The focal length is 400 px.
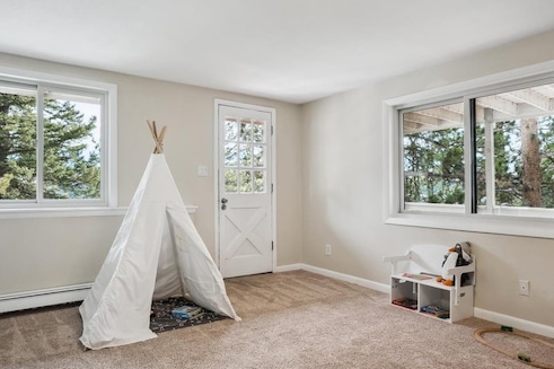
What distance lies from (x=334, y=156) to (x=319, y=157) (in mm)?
265

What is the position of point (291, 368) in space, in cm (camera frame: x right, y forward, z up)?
(8, 228, -106)

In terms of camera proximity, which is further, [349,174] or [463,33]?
[349,174]

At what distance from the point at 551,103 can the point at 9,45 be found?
4.19 meters

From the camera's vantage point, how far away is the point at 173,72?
385 cm

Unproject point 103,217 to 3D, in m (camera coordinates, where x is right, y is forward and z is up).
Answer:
(-1.63, 3.64, -0.31)

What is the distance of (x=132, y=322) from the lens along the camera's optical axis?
2685 mm

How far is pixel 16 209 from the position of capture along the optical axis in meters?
3.25

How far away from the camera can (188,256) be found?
10.6 feet

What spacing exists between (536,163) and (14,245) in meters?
4.23

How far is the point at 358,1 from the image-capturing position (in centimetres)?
247

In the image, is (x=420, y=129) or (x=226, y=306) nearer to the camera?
(x=226, y=306)

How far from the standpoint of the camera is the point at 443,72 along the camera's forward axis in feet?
11.9

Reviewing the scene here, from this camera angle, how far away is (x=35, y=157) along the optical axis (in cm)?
346

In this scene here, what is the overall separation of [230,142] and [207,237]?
1.14m

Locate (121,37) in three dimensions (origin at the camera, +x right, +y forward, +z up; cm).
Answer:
(-117, 295, 110)

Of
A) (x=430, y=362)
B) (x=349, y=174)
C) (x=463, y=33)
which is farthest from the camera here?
(x=349, y=174)

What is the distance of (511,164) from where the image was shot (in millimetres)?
3294

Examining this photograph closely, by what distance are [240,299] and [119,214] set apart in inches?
55.5

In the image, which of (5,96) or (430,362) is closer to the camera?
(430,362)

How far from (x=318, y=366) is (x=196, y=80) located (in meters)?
3.01

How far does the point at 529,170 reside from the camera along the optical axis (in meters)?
3.18

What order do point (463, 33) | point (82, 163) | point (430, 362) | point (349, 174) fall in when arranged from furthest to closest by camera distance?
1. point (349, 174)
2. point (82, 163)
3. point (463, 33)
4. point (430, 362)
